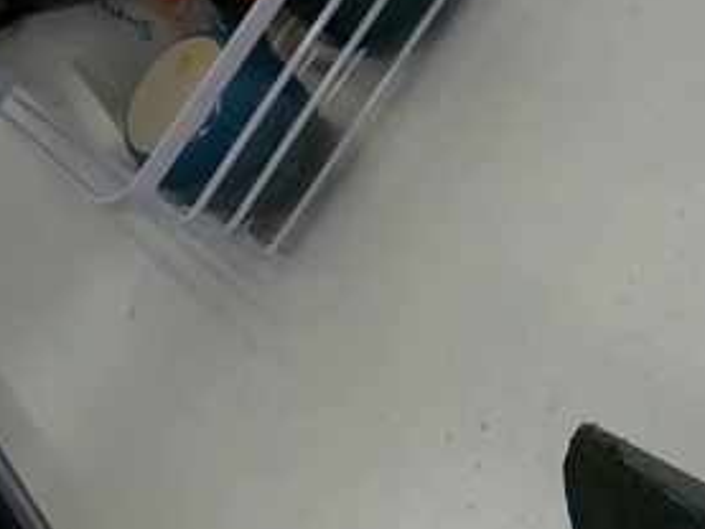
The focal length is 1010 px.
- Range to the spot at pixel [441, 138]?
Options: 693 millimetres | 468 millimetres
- 468 millimetres
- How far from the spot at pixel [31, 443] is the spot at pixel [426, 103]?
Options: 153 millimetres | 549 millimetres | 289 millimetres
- 289 millimetres
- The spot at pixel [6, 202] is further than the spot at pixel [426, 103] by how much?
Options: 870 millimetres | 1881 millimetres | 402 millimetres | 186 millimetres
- 186 millimetres
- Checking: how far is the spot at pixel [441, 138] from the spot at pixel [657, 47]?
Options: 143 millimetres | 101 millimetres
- 101 millimetres
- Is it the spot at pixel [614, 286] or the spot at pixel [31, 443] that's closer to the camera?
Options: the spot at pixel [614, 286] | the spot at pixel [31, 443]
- the spot at pixel [614, 286]
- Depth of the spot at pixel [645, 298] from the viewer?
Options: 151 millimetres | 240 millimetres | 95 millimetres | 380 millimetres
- 380 millimetres
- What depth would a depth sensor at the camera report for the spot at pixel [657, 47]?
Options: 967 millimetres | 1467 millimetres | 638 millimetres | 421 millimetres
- 421 millimetres
